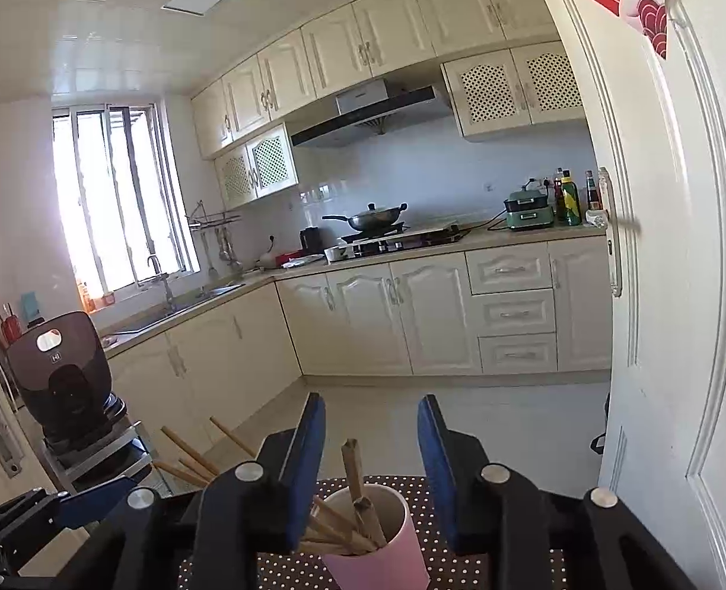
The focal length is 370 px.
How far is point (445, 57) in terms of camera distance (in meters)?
1.563

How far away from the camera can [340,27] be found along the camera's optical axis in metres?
1.686

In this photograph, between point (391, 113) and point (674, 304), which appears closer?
point (674, 304)

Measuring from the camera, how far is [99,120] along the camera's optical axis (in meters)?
1.774

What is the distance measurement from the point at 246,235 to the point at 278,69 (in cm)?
132.3

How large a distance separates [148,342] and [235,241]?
138.0 centimetres

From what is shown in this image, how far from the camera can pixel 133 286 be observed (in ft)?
6.535

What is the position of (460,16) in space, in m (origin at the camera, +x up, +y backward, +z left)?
(1.402, -1.407, -0.476)

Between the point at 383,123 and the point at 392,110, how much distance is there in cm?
21.4

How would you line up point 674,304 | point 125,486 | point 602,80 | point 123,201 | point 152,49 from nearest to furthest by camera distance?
1. point 125,486
2. point 674,304
3. point 602,80
4. point 152,49
5. point 123,201

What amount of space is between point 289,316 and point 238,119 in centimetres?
138.3

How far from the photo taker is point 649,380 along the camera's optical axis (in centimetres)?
45.0

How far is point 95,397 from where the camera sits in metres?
0.716

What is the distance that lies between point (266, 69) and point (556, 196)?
187.6 centimetres

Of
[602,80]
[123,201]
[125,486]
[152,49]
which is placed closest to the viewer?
[125,486]

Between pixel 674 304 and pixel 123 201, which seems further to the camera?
pixel 123 201

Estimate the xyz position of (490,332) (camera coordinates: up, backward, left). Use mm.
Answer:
(-176, -1710, -618)

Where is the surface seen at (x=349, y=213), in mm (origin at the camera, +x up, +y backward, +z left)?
(536, -2399, 89)

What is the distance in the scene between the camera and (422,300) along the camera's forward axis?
1.826 metres

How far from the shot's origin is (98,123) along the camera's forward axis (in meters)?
1.772

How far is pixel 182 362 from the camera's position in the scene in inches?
63.43

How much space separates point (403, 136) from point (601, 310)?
4.835ft

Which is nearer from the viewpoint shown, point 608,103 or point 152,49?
point 608,103
